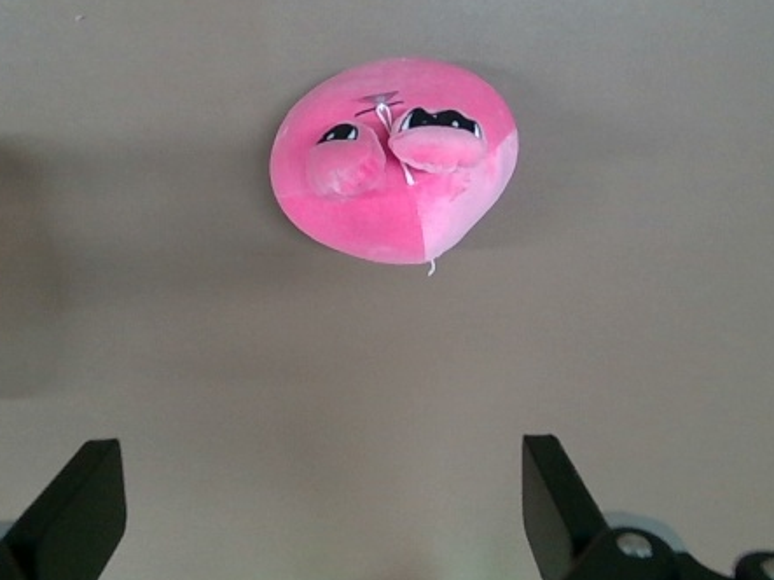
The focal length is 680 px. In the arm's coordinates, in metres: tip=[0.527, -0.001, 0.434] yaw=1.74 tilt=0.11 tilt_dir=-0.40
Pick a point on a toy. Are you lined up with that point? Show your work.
Toy: at (393, 156)
Spot straight below the gripper: (375, 203)
Offset right in the picture ≈ 0.014 m
Offset up in the picture ≈ 0.032 m
Picture right, in the arm's axes = (cos(yaw), sin(yaw)) = (cos(1.74), sin(1.74)) = (-0.168, 0.986)
Picture up, in the arm's axes = (-sin(yaw), cos(yaw)) = (-0.986, -0.168)
Move = offset right × picture right + offset up × picture up = 0.014 × (-0.168, 0.986) + 0.032 × (-0.986, -0.168) = (-0.034, 0.008) m
Target = tip + move = (0.527, -0.001) + (-0.034, 0.008) = (0.493, 0.007) m
Distance to move = √((-0.034)² + 0.008²) = 0.035 m
Lined up (within 0.02 m)? 0.035 ≥ 0.02, so no
